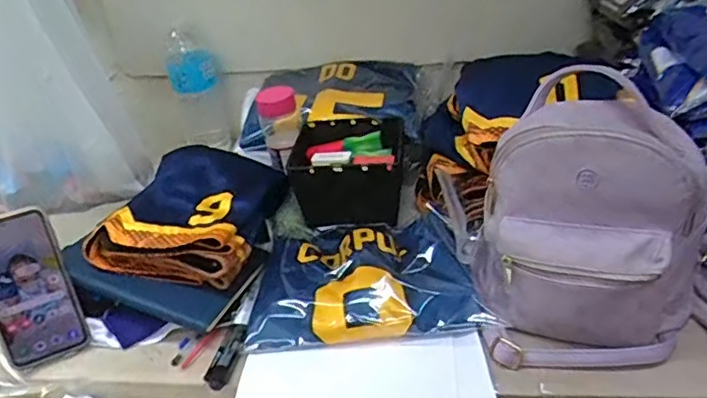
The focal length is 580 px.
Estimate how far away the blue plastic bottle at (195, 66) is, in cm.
99.4
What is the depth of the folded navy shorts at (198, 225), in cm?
74.9
